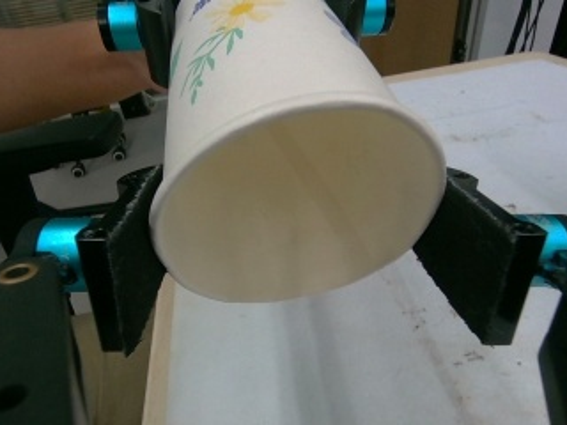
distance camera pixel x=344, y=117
It's 2.9 inches away.
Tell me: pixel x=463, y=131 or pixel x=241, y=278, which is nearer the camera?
Pixel x=241, y=278, I think.
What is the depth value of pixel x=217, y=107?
Depth: 2.9 inches.
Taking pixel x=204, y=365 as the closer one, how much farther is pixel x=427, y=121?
Pixel x=427, y=121 is farther by 8.7 inches.
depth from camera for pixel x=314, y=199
3.4 inches or so.
